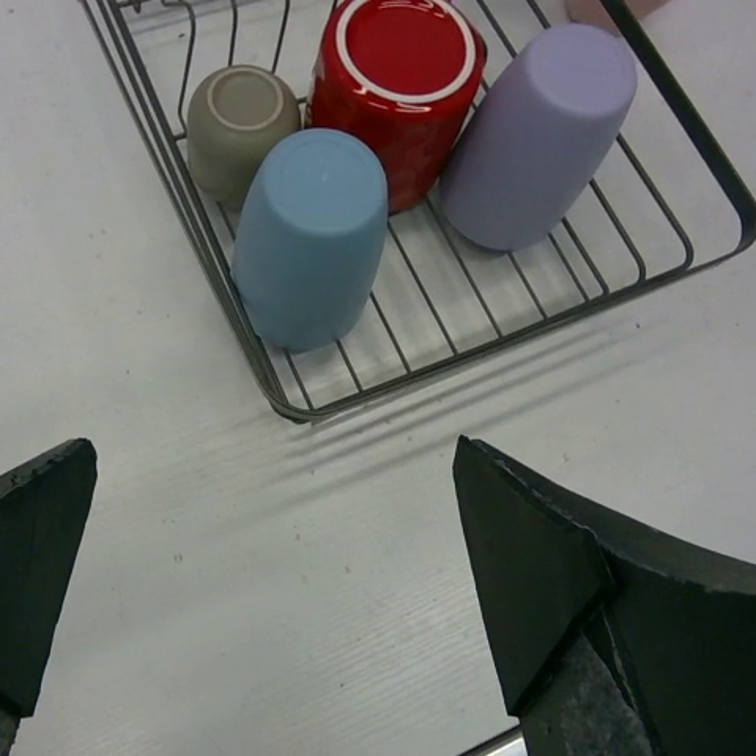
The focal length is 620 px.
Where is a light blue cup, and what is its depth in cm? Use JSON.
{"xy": [312, 229], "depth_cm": 24.4}
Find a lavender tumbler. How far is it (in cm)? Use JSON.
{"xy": [547, 125], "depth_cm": 27.8}
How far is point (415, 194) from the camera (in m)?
0.365
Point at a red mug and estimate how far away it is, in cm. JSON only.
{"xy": [399, 66], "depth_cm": 29.5}
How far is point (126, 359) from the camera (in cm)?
35.7
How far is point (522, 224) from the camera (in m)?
0.343
